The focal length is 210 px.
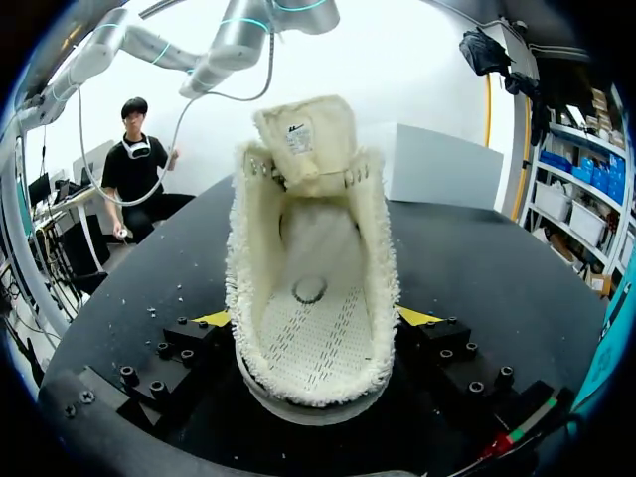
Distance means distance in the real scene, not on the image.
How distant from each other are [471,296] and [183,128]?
69.31 inches

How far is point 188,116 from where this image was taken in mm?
1129

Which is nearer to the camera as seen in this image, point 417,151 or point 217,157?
point 417,151

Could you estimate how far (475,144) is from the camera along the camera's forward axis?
308 millimetres

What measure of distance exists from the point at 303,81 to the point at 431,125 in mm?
984

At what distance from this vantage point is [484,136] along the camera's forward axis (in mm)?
1261

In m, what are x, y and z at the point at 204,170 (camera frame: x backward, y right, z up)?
(-1.351, -0.868, 0.493)

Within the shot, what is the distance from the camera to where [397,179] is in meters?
0.35

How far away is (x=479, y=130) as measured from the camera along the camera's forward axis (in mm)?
1240

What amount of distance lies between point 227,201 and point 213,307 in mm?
257

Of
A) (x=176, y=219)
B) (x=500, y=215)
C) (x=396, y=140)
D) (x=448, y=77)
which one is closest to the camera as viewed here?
(x=176, y=219)

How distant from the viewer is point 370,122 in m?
1.28

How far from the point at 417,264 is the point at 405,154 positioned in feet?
0.76

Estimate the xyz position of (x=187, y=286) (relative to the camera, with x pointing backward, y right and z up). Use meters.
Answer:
(-0.143, -0.108, -0.041)

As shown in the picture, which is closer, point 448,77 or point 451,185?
point 451,185

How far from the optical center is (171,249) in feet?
0.63

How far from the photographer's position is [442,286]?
0.15 meters

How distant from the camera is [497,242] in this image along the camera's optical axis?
8.96 inches

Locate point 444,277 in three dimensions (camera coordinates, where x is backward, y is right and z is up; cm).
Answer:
(-16.4, 11.3, -3.8)

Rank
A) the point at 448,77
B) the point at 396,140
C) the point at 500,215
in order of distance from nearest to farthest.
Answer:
the point at 396,140, the point at 500,215, the point at 448,77

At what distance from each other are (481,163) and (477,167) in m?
0.01

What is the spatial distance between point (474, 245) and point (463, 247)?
25 mm

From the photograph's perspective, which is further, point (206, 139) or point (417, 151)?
point (206, 139)
